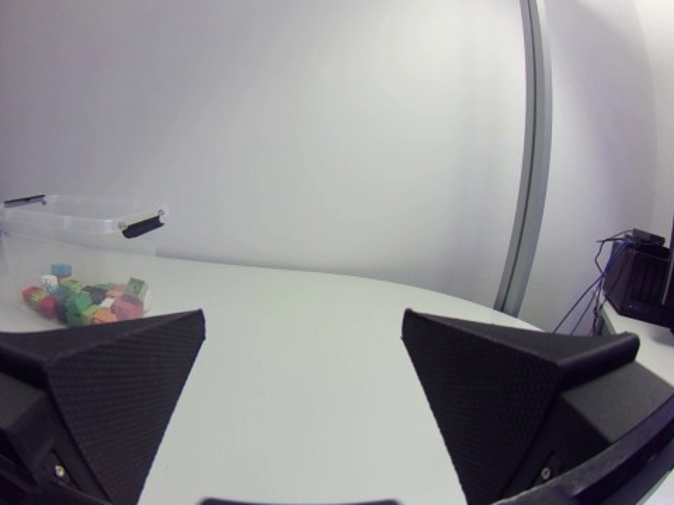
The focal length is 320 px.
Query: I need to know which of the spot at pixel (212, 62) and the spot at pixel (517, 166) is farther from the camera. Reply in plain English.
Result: I'd go with the spot at pixel (517, 166).
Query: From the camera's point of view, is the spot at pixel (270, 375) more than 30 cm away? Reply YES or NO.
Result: YES
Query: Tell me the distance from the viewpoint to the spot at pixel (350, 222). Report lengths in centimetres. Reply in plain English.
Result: The camera is 81.3 cm from the spot at pixel (350, 222).
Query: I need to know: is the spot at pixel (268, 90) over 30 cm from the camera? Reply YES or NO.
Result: YES
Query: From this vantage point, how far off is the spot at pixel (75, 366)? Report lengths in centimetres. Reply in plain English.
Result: Around 4.4 cm.
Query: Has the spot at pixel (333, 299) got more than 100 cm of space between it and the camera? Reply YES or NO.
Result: NO
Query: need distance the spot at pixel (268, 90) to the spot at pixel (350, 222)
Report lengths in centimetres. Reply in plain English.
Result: I get 39.1 cm.
